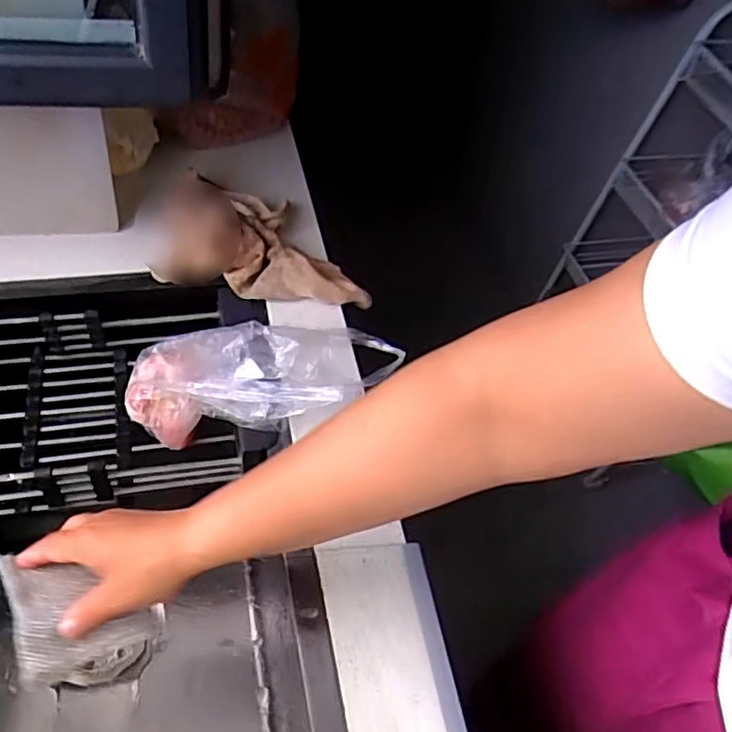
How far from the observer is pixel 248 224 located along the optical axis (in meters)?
0.633

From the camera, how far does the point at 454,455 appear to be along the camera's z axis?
373 millimetres

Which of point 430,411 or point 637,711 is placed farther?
point 637,711

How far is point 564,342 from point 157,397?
0.379 m

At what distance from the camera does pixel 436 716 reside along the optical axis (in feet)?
1.454

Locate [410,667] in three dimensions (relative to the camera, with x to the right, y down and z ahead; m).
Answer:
(0.027, 0.211, 0.455)

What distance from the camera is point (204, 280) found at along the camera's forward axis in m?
0.647

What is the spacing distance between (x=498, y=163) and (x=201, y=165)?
37.44 inches

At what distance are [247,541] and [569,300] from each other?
229 millimetres

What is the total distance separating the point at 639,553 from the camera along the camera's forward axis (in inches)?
22.35

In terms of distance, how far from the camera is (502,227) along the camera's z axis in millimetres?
1711

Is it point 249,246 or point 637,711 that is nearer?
point 637,711

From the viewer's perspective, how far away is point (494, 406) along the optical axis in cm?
35.4

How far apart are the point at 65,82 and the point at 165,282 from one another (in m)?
0.219

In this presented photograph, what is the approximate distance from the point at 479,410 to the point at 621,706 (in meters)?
0.297

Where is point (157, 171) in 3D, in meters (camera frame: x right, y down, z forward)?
(-0.252, -0.233, 0.740)

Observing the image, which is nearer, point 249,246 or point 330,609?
point 330,609

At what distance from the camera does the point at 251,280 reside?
63.4 centimetres

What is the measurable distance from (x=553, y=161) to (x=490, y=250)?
11.59 inches

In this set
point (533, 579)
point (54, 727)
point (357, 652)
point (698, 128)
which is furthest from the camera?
point (698, 128)

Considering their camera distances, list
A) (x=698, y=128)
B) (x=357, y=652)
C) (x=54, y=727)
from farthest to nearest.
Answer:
(x=698, y=128) > (x=54, y=727) > (x=357, y=652)

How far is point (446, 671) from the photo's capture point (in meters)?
0.463

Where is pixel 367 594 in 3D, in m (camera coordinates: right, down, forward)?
(-0.002, 0.170, 0.480)
